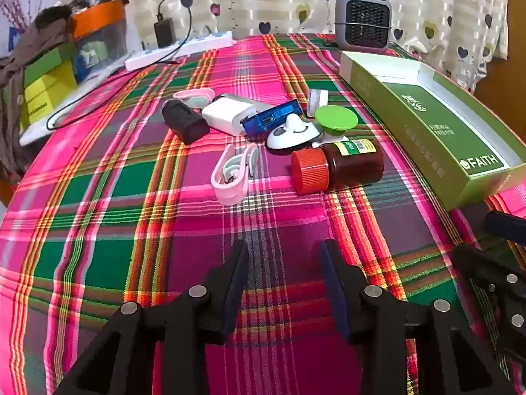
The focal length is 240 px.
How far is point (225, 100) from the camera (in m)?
0.212
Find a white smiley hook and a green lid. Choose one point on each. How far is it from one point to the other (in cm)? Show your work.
White smiley hook: pixel (294, 134), depth ≈ 16.8 cm
Green lid: pixel (336, 117), depth ≈ 16.8 cm
Difference across the image ≈ 3.5 cm
Depth difference = 16.8 - 16.8 = 0.0 cm
Distance = √(difference across the image² + depth difference²) = √(3.5² + 0.0²) = 3.5 cm
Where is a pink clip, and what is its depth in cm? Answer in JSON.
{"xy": [234, 170], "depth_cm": 14.9}
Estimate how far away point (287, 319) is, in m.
0.102
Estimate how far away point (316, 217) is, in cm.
14.4
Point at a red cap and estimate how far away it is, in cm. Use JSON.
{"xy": [309, 170], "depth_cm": 13.5}
